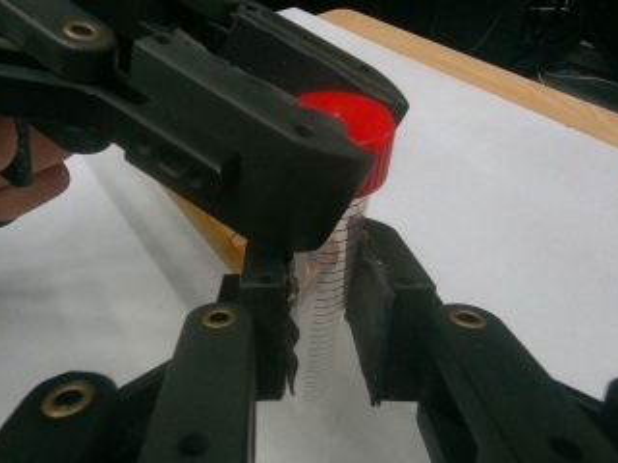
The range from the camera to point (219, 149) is 6.3 cm.
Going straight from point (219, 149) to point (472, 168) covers 32.2 cm.
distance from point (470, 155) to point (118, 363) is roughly 30.7 cm
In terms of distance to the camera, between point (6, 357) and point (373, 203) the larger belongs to point (373, 203).
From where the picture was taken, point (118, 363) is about 22.4 cm away.
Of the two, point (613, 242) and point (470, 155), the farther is point (470, 155).
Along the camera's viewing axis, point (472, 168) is 34.8 cm out.
